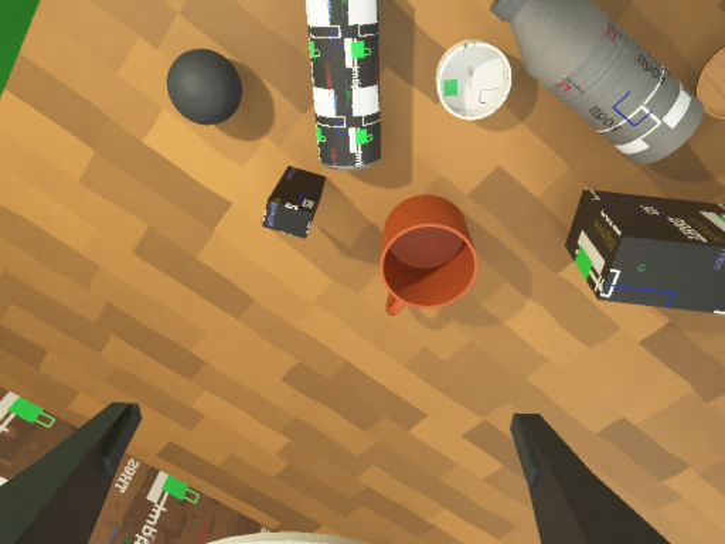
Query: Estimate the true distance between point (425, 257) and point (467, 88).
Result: About 0.16 m.
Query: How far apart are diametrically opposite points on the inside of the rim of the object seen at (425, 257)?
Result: About 0.08 m.
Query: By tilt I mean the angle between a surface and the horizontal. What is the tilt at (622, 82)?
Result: About 5°.
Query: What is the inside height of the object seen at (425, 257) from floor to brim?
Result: About 0.07 m.
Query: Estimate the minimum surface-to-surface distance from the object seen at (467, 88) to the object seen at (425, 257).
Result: About 0.08 m.
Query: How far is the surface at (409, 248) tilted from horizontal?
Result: About 0°.
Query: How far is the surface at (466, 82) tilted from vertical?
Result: About 90°.
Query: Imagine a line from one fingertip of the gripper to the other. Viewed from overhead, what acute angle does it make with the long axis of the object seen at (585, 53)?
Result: About 34°.
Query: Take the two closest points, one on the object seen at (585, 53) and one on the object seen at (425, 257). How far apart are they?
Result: About 0.12 m.
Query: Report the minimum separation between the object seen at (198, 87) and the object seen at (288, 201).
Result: About 0.06 m.
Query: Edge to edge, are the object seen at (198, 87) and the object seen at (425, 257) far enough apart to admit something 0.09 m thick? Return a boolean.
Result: True
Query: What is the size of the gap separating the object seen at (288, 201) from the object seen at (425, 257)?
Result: About 0.06 m.
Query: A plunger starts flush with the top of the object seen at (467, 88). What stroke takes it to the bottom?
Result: About 0.03 m.
